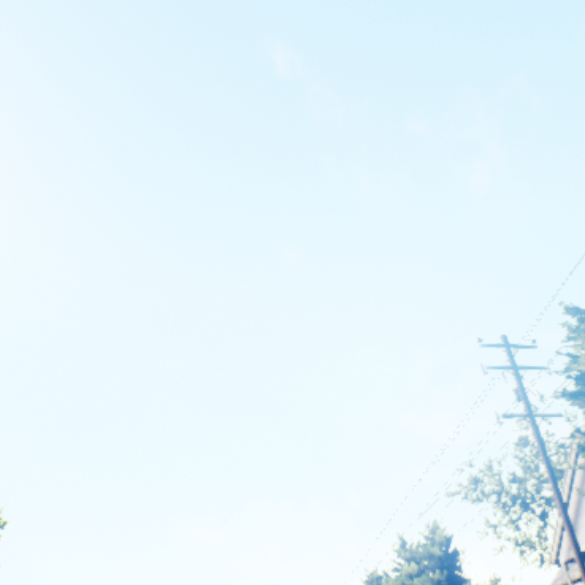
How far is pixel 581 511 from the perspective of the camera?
2078cm

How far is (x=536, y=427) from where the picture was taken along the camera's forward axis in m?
13.5

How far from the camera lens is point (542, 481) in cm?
3916

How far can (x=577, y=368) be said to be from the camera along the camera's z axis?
13452 millimetres

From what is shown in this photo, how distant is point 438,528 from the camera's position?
26.7 metres

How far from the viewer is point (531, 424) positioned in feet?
44.4

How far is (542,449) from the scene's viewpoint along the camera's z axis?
511 inches

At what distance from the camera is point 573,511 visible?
21.3 meters
